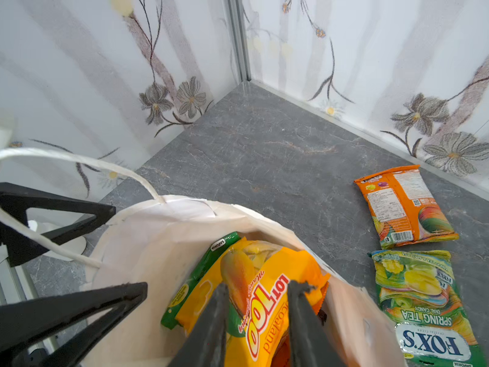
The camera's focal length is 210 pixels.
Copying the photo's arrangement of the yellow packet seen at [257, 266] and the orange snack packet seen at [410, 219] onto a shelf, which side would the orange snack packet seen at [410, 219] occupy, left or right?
Right.
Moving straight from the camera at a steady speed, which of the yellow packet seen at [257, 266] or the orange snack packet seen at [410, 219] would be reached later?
The orange snack packet.
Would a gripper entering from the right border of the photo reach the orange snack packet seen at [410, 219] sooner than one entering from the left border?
Yes.
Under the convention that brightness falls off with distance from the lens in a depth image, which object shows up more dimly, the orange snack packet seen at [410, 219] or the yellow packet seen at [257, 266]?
The orange snack packet.
